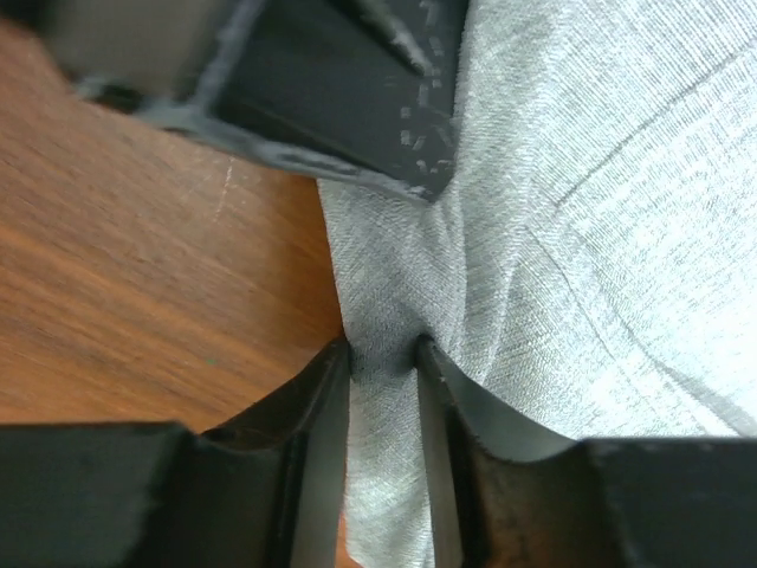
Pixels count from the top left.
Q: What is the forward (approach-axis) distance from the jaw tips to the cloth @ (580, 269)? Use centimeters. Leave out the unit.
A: 1.9
